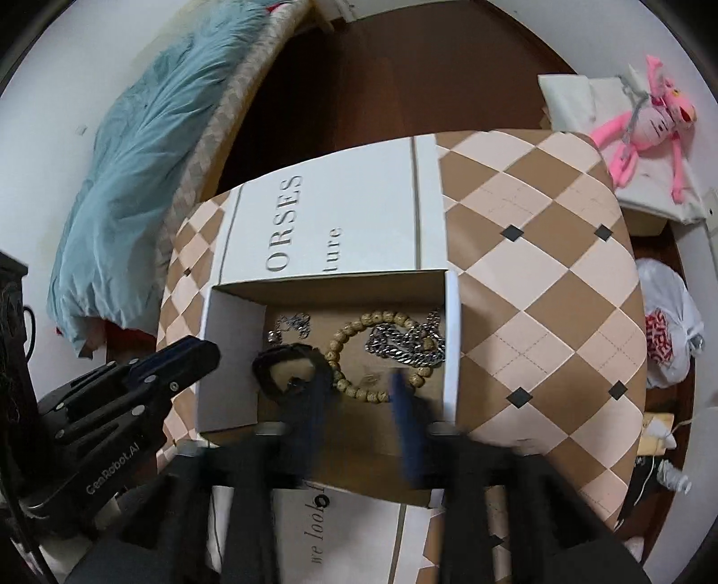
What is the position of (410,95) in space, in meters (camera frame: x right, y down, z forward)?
(0.203, -0.792, 0.812)

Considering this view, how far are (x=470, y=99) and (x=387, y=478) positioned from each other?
42.36 inches

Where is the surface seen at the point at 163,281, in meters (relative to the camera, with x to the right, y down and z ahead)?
(-0.350, -0.044, 0.412)

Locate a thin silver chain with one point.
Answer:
[291, 326]

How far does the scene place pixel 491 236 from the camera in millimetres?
189

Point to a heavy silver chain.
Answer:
(406, 345)

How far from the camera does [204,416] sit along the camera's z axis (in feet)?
0.593

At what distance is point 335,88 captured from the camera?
0.988 meters

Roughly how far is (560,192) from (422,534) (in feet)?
0.976

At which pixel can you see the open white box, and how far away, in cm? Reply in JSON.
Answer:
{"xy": [452, 342], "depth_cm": 11.9}

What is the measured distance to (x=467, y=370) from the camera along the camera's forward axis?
0.178m

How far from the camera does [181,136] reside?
0.399 meters

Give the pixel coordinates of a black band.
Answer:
(287, 364)

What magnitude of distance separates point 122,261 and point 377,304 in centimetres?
41.0

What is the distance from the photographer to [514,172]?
18.8 centimetres

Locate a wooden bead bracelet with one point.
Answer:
(359, 345)

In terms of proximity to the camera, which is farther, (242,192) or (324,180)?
(242,192)

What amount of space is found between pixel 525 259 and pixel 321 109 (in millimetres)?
1177

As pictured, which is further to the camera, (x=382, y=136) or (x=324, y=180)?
(x=382, y=136)

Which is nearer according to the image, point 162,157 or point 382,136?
point 162,157

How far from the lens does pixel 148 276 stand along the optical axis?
0.368 metres

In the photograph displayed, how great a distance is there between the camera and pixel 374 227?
0.230 m
